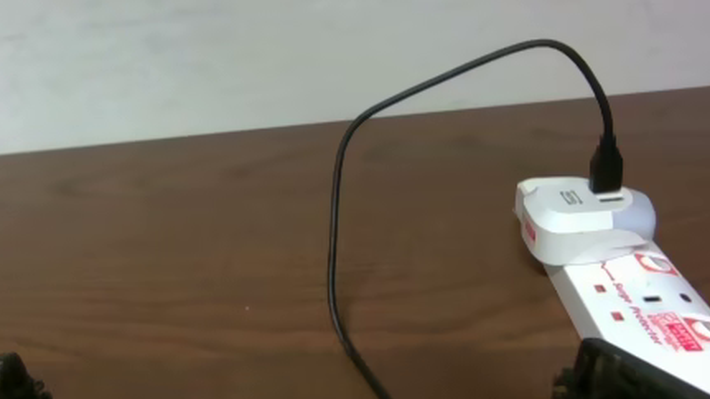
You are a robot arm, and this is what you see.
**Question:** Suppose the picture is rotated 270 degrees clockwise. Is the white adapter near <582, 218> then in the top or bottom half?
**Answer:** top

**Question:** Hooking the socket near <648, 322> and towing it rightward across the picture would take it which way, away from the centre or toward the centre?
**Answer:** away from the centre

